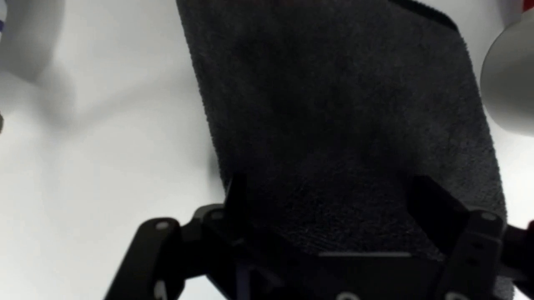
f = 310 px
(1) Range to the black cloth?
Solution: ~0.165 m.
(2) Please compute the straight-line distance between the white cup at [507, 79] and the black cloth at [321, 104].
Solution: ~0.100 m.
